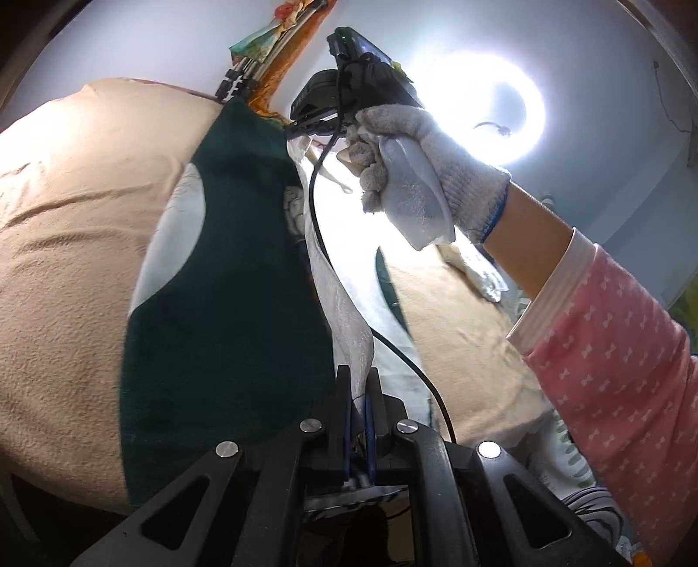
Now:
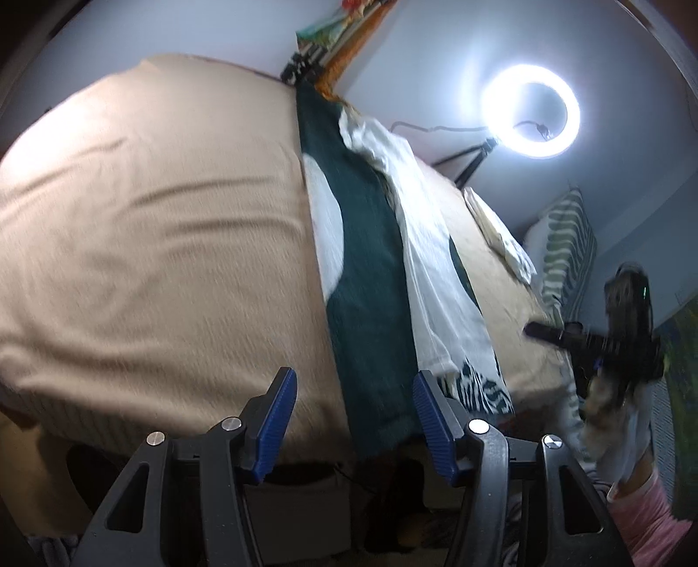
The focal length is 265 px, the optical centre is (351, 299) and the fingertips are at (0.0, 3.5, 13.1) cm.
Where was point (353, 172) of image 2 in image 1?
[250, 179]
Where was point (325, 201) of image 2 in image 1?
[183, 208]
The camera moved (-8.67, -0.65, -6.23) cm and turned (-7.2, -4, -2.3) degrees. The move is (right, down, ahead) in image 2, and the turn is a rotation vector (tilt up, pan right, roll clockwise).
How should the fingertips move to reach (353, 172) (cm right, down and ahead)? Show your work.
Same point in image 1: (250, 179)
Lens distortion: too large to triangulate
Depth by eye ≈ 29.0 cm
Right of the camera ≈ 0.2 cm
Down from the camera ≈ -15.2 cm
From the fingertips = (right, down, depth) - fingertips = (0.2, -15.2, 29.0) - (0.0, 3.5, 13.1) = (0.2, -18.7, 15.9) cm
Between the fingers? no
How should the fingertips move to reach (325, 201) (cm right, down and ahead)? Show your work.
Same point in image 1: (183, 208)
Lens distortion: too large to triangulate
Depth by eye ≈ 22.5 cm
Right of the camera ≈ -2.3 cm
Down from the camera ≈ -8.8 cm
From the fingertips = (right, down, depth) - fingertips = (-2.3, -8.8, 22.5) - (0.0, 3.5, 13.1) = (-2.3, -12.3, 9.4) cm
Between the fingers? no
